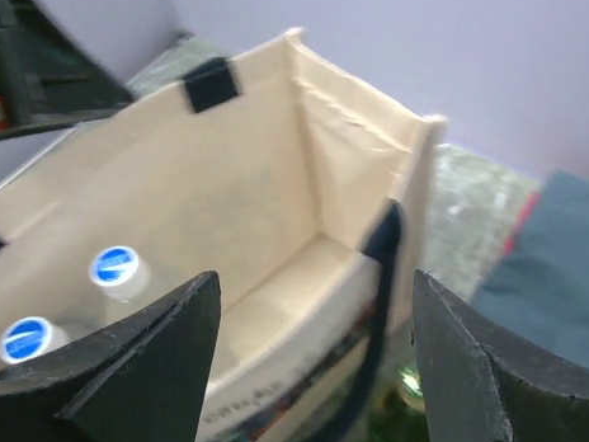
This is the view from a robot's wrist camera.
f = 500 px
the bottles seen at (116, 267) camera distance: 32.6 cm
Euclidean distance the strap seen at (383, 253) to the bottles seen at (116, 267): 17.4 cm
farther from lens, the spot at (222, 432) or the canvas bag seen at (259, 174): the canvas bag seen at (259, 174)
depth at the strap seen at (383, 253): 25.8 cm
